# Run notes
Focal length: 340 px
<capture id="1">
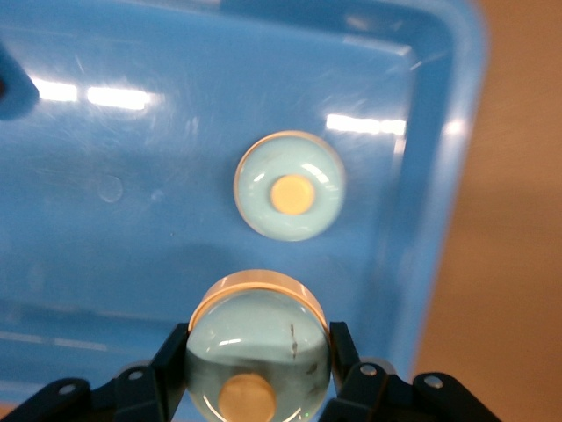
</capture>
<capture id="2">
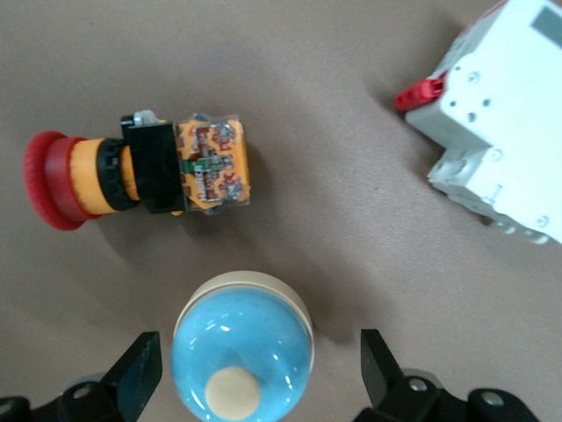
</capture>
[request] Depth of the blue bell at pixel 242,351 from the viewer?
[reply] 123 millimeters.
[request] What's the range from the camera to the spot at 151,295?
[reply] 159 millimeters.
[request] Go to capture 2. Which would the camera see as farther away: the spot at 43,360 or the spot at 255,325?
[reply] The spot at 43,360.
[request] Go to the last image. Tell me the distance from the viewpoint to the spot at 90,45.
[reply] 142 millimeters.
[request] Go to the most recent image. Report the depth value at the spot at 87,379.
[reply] 160 millimeters.
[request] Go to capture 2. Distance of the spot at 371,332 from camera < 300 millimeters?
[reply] Yes.
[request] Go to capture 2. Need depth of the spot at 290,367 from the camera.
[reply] 127 millimeters.
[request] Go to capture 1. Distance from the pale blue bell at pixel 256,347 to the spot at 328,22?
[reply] 170 millimeters.
